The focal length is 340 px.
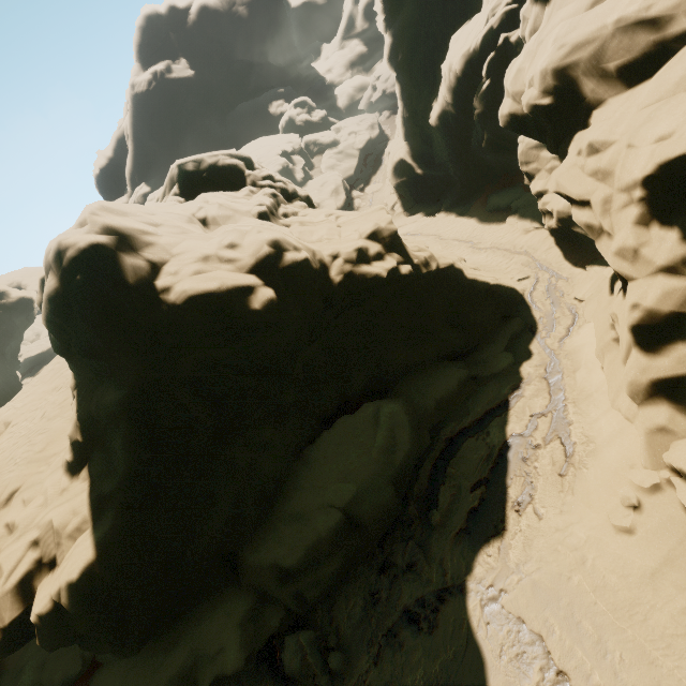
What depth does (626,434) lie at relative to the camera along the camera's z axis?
28.6 ft

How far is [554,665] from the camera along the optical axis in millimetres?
6957

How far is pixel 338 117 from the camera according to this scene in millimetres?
61312

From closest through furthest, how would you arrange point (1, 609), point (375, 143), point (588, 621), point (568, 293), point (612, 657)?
point (612, 657), point (588, 621), point (1, 609), point (568, 293), point (375, 143)

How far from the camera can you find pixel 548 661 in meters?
7.03

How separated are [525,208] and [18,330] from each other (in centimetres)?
5018

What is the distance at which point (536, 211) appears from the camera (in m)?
21.4

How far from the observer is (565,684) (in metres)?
6.70

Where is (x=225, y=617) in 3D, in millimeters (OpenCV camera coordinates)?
(-3368, 7890, 9844)

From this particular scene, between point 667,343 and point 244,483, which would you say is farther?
point 244,483

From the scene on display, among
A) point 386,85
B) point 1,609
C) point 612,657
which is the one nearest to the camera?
point 612,657

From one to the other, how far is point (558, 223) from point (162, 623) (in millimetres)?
21573

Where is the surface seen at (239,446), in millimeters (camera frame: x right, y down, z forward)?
(-3386, 3386, 11227)

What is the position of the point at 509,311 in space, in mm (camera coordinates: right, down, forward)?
(8071, -1531, 16609)

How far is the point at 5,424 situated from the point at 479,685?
22.2 metres

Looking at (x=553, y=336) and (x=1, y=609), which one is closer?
(x=1, y=609)

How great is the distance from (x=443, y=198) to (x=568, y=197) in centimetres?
2604

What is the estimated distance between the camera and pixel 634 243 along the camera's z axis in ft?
26.6

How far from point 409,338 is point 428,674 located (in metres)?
9.90

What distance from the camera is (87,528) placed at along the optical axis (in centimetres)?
883

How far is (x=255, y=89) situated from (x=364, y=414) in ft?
275

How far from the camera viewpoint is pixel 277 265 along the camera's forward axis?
29.6 ft

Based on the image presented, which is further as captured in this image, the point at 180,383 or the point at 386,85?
the point at 386,85
